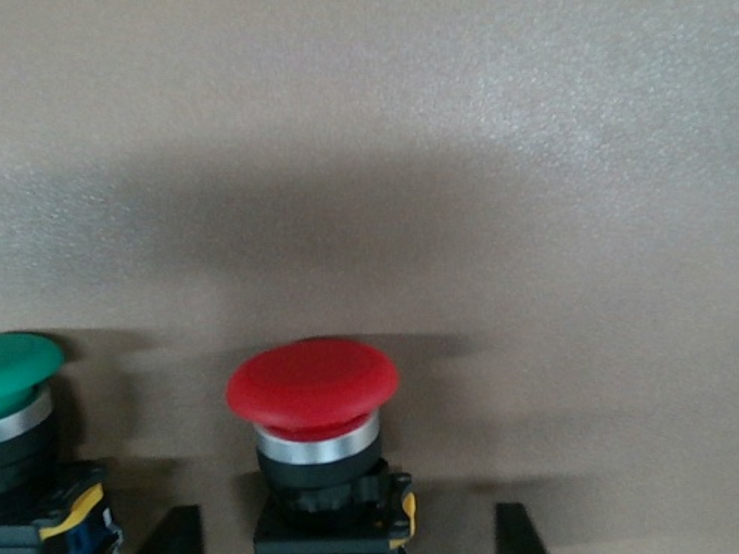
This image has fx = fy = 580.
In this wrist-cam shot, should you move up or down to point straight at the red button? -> Up
